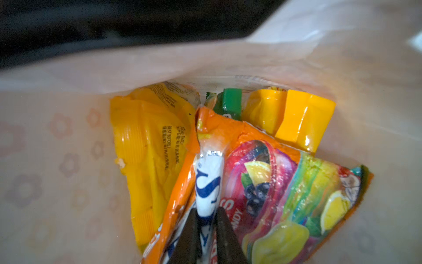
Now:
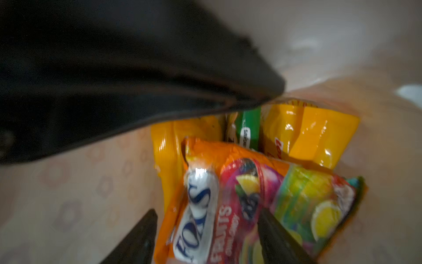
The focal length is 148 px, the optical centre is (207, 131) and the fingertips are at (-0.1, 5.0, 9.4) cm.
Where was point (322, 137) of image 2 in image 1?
[303, 122]
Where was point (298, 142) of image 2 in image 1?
[282, 128]
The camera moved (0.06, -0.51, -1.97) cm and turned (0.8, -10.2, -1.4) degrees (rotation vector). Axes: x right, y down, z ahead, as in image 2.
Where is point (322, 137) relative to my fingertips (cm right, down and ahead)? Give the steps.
Match in image 1: (303, 122)
Lens distortion: small
Without the rotation = (303, 122) rotated by (-0.8, 10.2, 1.4) degrees = (346, 126)
Shift in x = 346 - 322 = 24 px
Pixels from centre = 346 - 207 = 139 px
Depth = (focal length · move right - pixels from centre · move ahead) / shift = (148 · 0.06 - 139 · (-1.97)) / 24 = (8.88 - (-273.83)) / 24 = 282.71 / 24 = 11.8 cm
Right of the camera = (x - centre x) · depth / focal length = (322 - 207) · 11.8 / 148 = 9.2 cm
Down from the camera = (y - centre y) · depth / focal length = (137 - 131) · 11.8 / 148 = 0.5 cm
From the fingertips = (right, down, depth) - fingertips = (9.2, 0.5, 11.8) - (-0.1, 5.0, 9.4) = (9.3, -4.5, 2.4) cm
Between the fingers? no
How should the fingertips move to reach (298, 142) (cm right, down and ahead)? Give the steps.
Match in image 1: (282, 128)
Lens distortion: small
Without the rotation = (282, 128) rotated by (-0.8, 10.2, 1.4) degrees = (319, 132)
Shift in x = 319 - 298 = 21 px
Pixels from centre = 319 - 207 = 112 px
Depth = (focal length · move right - pixels from centre · move ahead) / shift = (148 · 0.06 - 112 · (-1.97)) / 21 = (8.88 - (-220.64)) / 21 = 229.52 / 21 = 10.9 cm
Right of the camera = (x - centre x) · depth / focal length = (298 - 207) · 10.9 / 148 = 6.7 cm
Down from the camera = (y - centre y) · depth / focal length = (142 - 131) · 10.9 / 148 = 0.8 cm
From the fingertips = (right, down, depth) - fingertips = (6.7, 0.8, 10.9) - (-0.1, 5.0, 9.4) = (6.8, -4.2, 1.5) cm
Between the fingers? no
